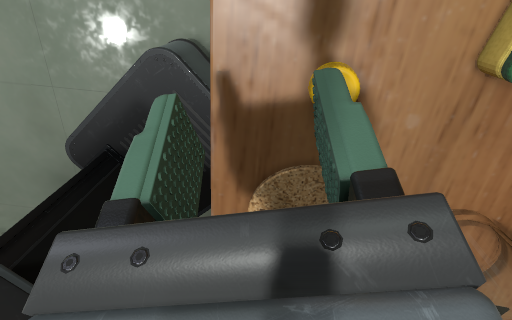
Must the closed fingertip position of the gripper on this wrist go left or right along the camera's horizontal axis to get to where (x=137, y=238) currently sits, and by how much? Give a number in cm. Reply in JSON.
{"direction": "left", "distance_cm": 2.7}

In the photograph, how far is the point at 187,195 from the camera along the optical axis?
116mm

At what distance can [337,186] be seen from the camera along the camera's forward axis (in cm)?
8.4

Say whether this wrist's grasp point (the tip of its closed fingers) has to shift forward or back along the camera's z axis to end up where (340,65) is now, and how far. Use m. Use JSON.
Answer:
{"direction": "forward", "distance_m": 0.048}

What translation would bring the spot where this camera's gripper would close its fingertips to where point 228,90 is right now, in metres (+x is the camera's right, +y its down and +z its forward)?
(-0.017, -0.029, 0.072)

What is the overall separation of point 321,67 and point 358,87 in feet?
0.087

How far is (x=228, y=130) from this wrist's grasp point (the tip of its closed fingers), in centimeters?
8.9

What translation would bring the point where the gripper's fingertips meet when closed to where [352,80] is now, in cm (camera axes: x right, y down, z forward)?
(6.0, -2.9, 4.8)

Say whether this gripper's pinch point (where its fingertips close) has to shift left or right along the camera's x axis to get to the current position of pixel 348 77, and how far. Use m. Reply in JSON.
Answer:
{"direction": "right", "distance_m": 0.058}

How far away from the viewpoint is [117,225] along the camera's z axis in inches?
3.16

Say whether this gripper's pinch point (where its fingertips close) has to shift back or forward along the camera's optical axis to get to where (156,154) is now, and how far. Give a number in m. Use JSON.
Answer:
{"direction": "back", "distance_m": 0.032}

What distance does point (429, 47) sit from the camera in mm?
177

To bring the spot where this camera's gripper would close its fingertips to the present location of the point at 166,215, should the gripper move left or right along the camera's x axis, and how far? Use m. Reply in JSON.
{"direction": "left", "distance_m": 0.027}

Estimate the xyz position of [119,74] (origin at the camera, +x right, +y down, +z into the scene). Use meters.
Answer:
(-0.481, -0.301, 1.032)

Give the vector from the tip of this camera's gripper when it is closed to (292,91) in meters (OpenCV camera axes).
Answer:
(0.026, -0.027, 0.068)

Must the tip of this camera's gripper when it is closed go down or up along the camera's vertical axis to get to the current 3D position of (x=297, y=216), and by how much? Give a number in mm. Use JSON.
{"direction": "down", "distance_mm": 32}

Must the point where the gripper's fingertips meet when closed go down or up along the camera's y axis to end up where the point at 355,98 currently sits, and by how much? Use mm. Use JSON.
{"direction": "up", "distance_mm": 19}

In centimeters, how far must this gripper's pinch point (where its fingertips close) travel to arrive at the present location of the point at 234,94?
7.9
